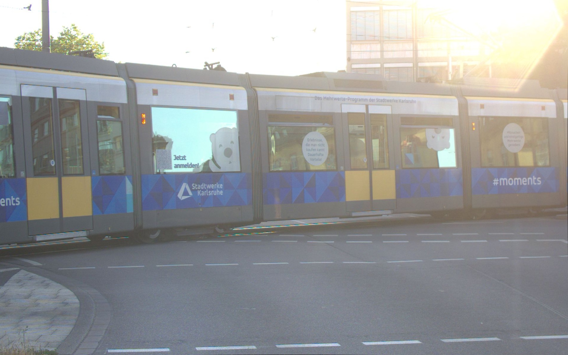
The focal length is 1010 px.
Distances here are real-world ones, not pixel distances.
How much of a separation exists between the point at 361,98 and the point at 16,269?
9845mm

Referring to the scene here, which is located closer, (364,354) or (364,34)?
(364,354)

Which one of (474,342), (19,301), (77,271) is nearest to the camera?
(474,342)

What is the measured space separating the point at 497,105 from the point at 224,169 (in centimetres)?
839

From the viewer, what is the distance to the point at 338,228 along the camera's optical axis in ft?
74.6

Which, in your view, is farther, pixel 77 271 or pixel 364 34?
pixel 364 34

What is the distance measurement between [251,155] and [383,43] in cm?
3594

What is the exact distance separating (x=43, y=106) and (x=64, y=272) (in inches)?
237

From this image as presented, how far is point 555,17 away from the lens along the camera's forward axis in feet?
163

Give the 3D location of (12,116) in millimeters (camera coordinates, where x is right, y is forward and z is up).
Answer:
(-4099, 15433, 871)

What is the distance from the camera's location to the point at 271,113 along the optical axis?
20605 millimetres

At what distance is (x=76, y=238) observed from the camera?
16523mm

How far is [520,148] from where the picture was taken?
82.4 feet

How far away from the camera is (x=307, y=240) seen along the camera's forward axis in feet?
63.7

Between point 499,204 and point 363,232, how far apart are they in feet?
16.0

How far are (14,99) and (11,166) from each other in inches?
40.4

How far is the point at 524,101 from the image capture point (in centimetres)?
2535

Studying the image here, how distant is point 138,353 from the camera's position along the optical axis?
8.04 meters

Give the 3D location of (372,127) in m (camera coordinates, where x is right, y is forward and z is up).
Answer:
(2.02, 22.76, 1.03)

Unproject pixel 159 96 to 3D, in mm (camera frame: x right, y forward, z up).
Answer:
(-2246, 18500, 1406)

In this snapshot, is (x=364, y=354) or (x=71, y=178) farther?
(x=71, y=178)

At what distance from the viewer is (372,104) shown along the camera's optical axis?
2243cm

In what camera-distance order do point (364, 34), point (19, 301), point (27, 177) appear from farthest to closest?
point (364, 34) → point (27, 177) → point (19, 301)
